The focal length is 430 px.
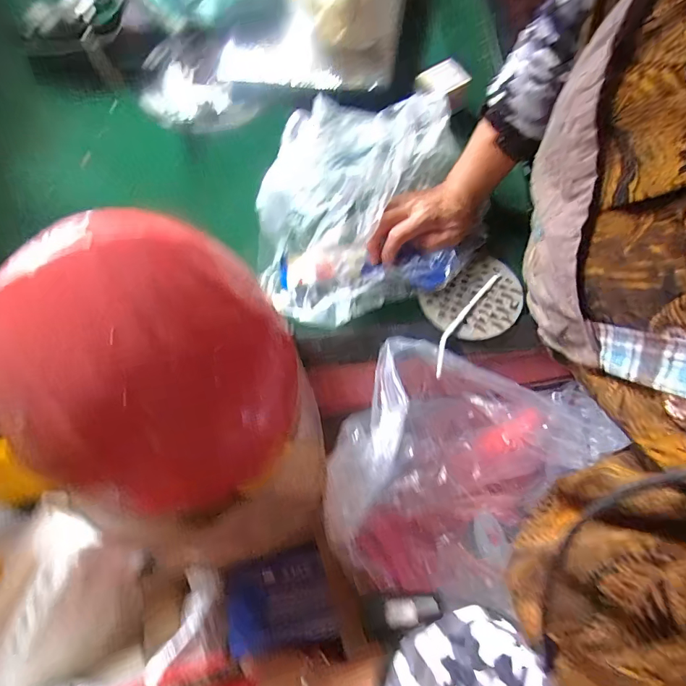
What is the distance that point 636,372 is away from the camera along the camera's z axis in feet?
0.70

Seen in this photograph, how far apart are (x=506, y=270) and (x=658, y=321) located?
28.8cm

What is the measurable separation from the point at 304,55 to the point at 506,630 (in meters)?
0.64

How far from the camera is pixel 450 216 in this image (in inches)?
17.77

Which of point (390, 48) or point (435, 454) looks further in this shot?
point (390, 48)

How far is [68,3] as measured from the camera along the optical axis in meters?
0.60

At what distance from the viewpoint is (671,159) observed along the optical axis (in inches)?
7.86

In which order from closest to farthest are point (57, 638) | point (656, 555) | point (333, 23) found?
point (656, 555) < point (57, 638) < point (333, 23)

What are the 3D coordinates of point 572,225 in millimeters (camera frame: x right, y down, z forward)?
(129, -66, 241)

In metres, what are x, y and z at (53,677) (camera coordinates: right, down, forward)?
(-0.275, 0.318, 0.407)

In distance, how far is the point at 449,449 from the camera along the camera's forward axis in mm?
445

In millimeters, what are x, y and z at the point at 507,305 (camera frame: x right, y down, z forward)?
(177, -41, 462)

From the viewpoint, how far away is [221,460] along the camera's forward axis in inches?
11.90

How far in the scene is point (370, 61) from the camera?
0.53 metres

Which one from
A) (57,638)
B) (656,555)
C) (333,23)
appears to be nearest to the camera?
(656,555)

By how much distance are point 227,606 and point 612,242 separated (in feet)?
1.66

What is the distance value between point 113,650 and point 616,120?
24.38 inches

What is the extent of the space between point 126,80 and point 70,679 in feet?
2.29

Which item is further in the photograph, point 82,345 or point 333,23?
point 333,23

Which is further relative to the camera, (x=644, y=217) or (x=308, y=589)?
(x=308, y=589)

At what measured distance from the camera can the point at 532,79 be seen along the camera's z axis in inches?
14.69

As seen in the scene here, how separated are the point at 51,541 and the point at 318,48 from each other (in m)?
0.61

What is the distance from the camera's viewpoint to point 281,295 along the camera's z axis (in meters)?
0.46
